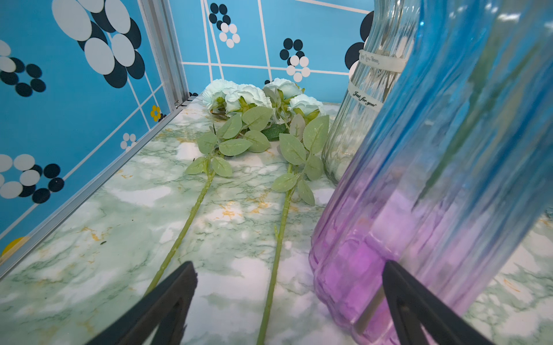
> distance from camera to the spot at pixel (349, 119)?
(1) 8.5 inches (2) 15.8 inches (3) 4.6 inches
1
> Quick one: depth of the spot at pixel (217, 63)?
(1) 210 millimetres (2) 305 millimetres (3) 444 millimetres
3
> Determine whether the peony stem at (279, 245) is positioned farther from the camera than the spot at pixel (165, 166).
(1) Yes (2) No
2
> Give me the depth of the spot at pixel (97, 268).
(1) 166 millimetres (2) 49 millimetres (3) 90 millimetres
1
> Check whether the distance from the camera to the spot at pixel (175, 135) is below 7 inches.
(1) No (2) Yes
1
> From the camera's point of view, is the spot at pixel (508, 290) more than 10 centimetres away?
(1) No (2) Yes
2
